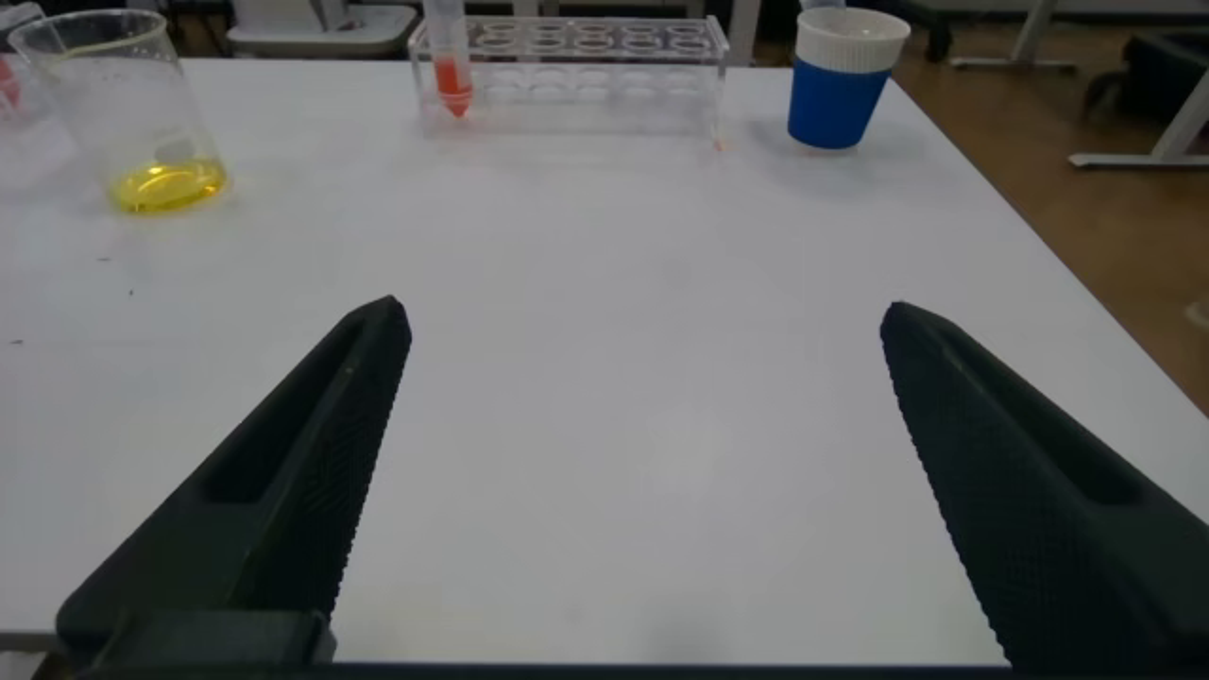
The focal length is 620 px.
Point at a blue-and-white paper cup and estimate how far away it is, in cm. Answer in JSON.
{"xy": [851, 38], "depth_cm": 41.4}
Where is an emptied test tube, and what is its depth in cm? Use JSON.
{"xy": [450, 91], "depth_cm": 48.0}
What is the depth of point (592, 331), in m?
0.33
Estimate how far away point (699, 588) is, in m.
0.23
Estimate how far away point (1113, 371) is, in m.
0.32
